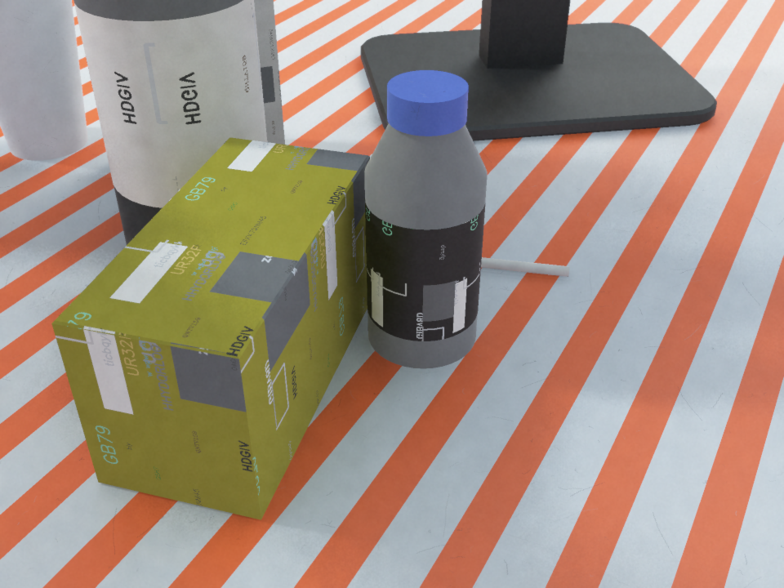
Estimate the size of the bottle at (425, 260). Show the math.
True size ≈ 12.2 cm
Opposite edges: (425, 70), (425, 367)
Apparent size = 367 − 70 = 297 px
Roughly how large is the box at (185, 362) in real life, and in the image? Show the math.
True size ≈ 15.3 cm
Opposite edges: (123, 488), (294, 146)
Apparent size = √((294 − 123)² + (488 − 146)²) = 382 px
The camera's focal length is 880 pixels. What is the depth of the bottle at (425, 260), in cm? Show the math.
Distance = focal length × true size / apparent size = 880 × 12.2 / 297 = 36.1 cm
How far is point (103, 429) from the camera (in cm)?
30.3
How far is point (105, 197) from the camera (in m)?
0.492
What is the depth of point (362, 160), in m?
0.365
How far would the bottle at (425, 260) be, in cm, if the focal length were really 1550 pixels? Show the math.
Distance = focal length × true size / apparent size = 1550 × 12.2 / 297 = 63.7 cm
